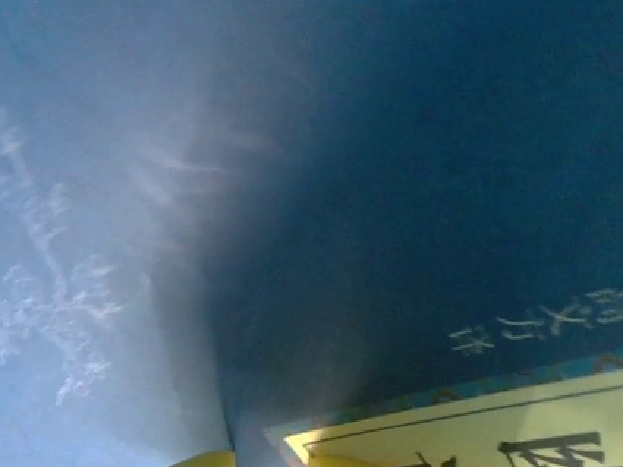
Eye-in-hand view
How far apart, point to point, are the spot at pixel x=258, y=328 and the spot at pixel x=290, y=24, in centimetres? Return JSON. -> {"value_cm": 3.9}
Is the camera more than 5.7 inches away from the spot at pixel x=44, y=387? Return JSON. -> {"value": false}
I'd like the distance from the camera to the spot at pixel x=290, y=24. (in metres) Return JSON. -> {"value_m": 0.058}
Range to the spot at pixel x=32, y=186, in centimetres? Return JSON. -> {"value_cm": 7.5}
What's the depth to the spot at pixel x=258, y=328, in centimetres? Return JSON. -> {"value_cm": 7.6}
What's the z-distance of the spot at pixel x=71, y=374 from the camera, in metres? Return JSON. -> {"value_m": 0.095}
